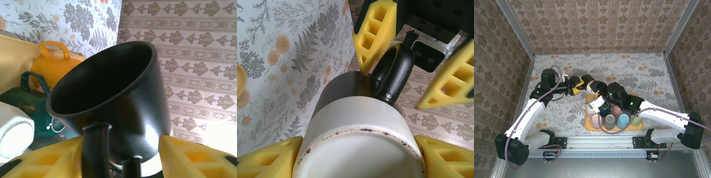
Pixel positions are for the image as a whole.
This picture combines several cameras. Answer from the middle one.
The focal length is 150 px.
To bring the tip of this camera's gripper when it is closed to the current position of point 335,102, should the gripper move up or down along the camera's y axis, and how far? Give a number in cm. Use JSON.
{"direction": "up", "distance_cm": 2.8}

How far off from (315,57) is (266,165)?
0.43m

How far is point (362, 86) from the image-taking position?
0.333 ft

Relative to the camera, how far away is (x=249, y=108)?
0.957 ft

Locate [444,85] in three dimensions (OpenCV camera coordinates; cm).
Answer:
(6.7, -0.3, 10.8)

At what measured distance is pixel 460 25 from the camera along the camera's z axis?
119mm

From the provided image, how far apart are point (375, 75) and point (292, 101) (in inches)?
14.10

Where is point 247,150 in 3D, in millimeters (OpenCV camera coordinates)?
(-237, 133, 311)

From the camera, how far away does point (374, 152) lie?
0.07 m

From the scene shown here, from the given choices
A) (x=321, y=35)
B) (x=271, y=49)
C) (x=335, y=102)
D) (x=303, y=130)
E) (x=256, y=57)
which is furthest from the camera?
(x=303, y=130)

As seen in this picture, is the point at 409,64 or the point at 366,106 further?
the point at 409,64

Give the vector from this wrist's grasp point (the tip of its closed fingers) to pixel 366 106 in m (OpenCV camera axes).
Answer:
(0.004, -0.026, -0.017)

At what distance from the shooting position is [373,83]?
4.26 inches

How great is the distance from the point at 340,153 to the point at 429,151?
44 mm

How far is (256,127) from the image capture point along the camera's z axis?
31.9 cm

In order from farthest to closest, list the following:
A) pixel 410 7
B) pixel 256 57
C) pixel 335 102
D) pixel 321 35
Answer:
pixel 321 35
pixel 256 57
pixel 410 7
pixel 335 102

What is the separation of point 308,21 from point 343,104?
39.2 centimetres

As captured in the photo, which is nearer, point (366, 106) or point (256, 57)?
point (366, 106)

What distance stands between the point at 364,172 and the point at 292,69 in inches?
14.54

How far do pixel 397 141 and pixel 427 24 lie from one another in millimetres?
125

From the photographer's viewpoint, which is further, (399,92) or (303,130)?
(303,130)

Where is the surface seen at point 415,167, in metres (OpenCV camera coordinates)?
(0.028, 0.038, 0.069)

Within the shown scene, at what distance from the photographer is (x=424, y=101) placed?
0.11 m

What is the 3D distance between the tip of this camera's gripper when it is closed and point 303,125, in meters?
0.45

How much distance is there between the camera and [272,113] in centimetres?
35.3

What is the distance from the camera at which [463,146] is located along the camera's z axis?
0.55m

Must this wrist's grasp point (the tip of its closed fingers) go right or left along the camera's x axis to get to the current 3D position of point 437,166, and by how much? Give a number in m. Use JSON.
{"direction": "right", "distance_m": 0.034}
